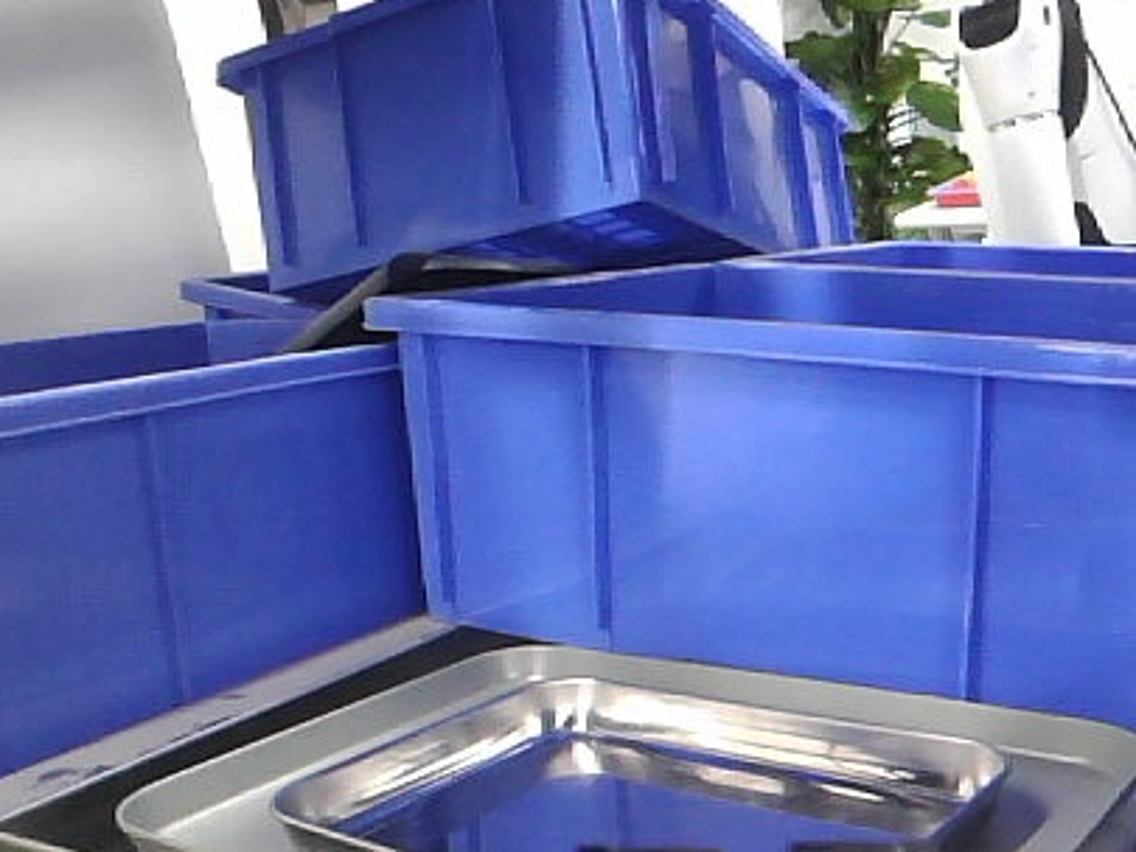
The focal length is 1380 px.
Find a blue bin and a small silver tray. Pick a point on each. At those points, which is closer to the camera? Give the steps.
Blue bin: pixel (559, 105), depth ≈ 89.1 cm
Small silver tray: pixel (481, 805), depth ≈ 54.5 cm
Compare the depths: 54.5 < 89.1
Closer to the camera: small silver tray
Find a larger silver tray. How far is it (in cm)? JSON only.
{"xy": [206, 825], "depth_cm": 51.2}
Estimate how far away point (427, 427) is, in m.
0.723
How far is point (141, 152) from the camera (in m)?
1.122
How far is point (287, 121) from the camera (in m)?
0.984
